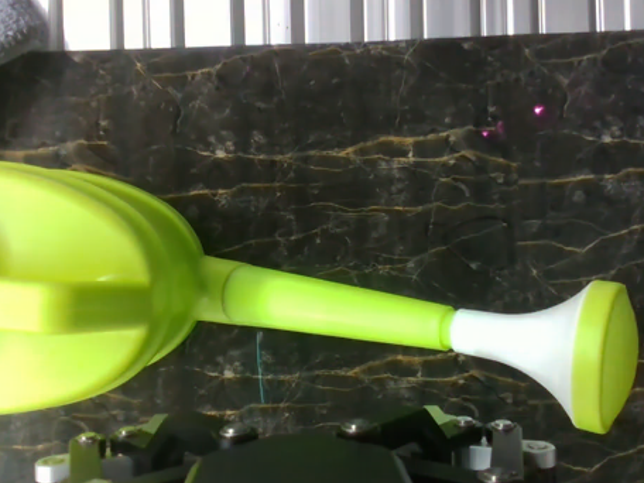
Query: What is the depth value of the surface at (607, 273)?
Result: 43.0 centimetres
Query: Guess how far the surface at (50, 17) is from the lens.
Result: 41.5 centimetres
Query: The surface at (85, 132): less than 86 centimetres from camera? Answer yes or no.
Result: yes
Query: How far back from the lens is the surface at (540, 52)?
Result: 42.8 centimetres
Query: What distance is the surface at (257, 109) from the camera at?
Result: 42.1 centimetres
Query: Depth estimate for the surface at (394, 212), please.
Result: 42.4 centimetres
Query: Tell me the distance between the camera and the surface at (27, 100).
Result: 41.4 centimetres
